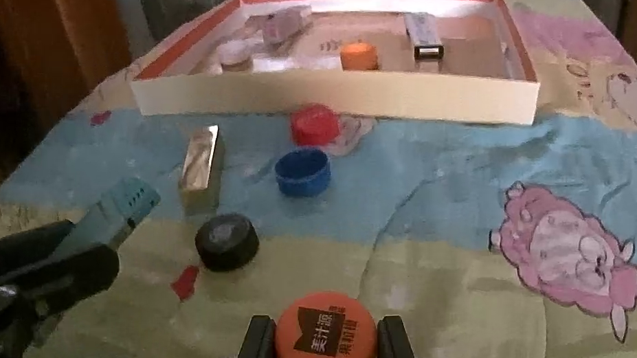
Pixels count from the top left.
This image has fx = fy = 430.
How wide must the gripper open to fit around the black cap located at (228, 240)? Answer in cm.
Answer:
3.0 cm
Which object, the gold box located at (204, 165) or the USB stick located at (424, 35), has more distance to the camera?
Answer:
the USB stick
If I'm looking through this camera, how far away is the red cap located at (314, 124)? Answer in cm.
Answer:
25.9 cm
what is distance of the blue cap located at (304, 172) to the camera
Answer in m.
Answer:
0.234 m
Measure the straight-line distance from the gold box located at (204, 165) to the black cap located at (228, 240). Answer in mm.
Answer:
61 mm
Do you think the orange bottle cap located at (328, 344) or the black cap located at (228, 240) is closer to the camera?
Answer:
the orange bottle cap
